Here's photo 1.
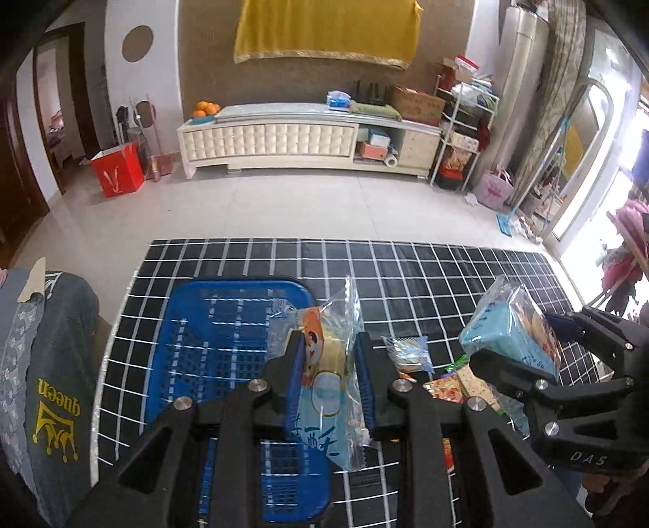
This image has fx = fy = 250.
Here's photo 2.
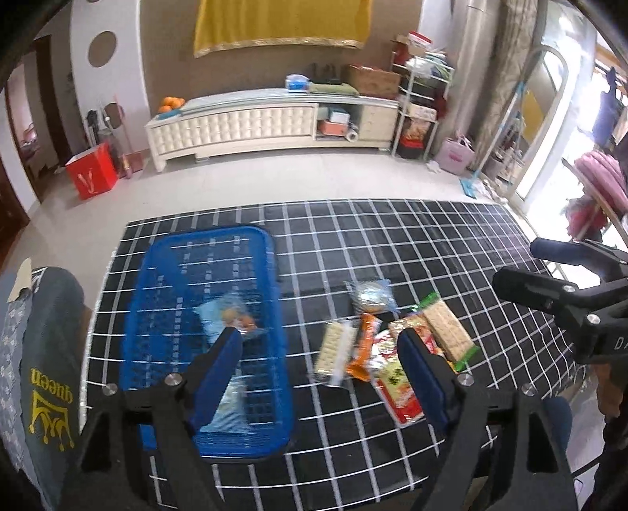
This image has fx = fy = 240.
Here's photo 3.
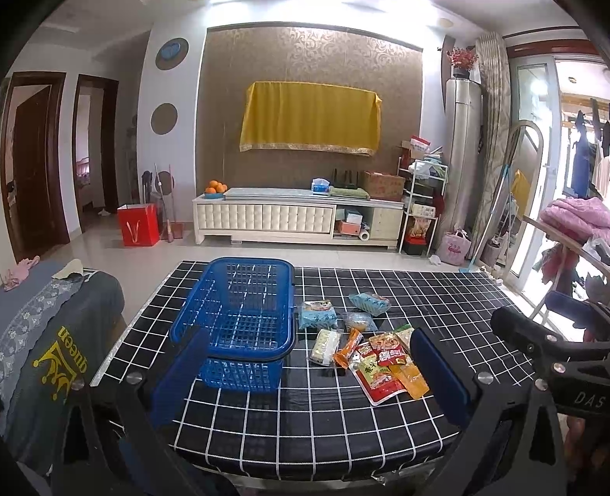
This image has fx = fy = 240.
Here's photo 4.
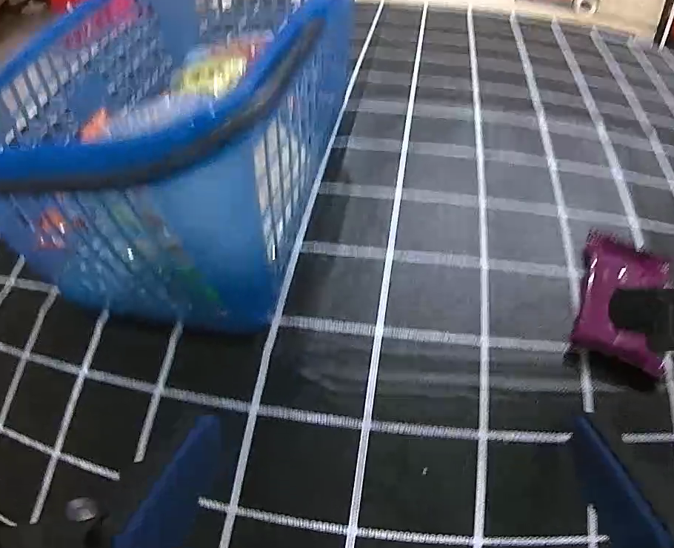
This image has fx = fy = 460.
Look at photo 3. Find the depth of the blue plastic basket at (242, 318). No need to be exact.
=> 51 cm.
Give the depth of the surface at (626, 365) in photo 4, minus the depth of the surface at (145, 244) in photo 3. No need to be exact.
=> -159 cm.
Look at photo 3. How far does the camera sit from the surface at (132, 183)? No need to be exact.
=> 270 cm.
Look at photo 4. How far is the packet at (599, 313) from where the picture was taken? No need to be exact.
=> 20 cm.
